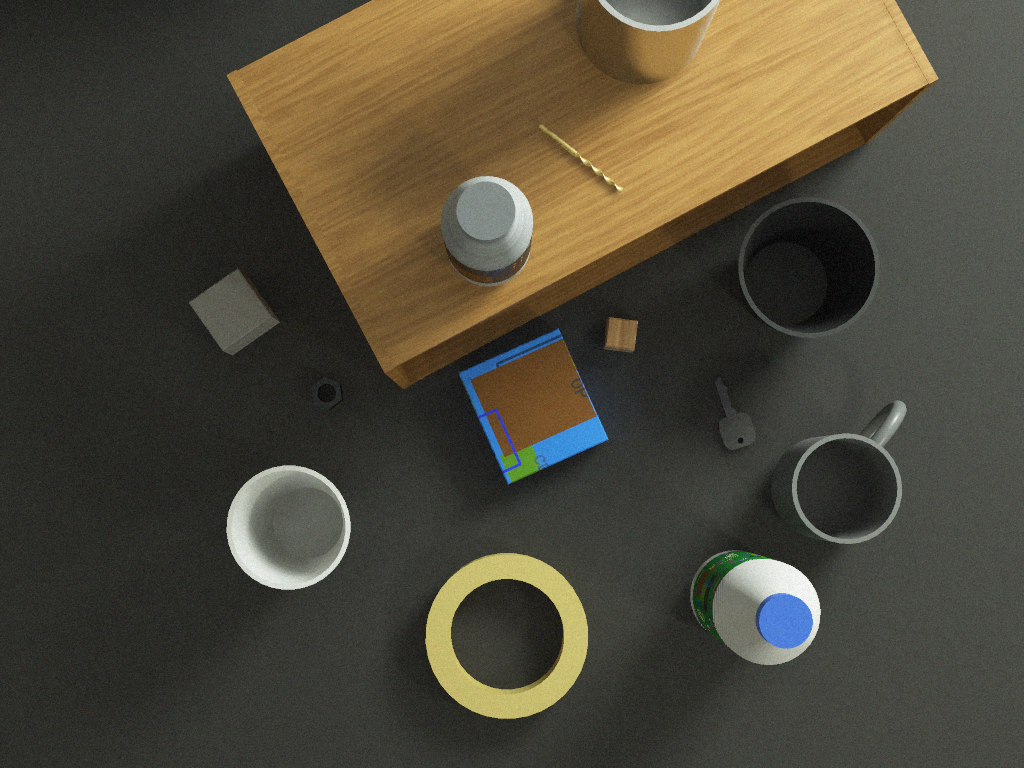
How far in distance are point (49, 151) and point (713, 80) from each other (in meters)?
0.467

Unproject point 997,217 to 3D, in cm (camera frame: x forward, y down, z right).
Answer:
(108.7, -11.5, 33.4)

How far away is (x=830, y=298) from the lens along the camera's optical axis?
1.067 metres

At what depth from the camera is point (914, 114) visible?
1091 millimetres

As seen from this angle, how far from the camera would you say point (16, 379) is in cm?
107.8

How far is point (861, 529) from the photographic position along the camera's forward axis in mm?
1032

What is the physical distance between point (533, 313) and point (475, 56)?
8.40 inches

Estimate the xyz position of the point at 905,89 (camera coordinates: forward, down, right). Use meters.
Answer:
(0.921, -0.172, 0.230)

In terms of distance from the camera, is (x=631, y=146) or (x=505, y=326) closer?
(x=631, y=146)

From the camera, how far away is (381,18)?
0.923 m

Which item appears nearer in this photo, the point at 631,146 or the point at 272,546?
the point at 631,146

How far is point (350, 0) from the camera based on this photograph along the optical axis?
109.4 cm

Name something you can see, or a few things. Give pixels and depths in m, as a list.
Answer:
- key [733, 422]: 1.074 m

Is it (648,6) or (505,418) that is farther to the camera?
(505,418)

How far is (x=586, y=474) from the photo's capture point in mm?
1075

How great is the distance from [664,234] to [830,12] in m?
0.210

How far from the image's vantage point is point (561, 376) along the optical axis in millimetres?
1050

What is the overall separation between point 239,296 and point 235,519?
15.5 cm
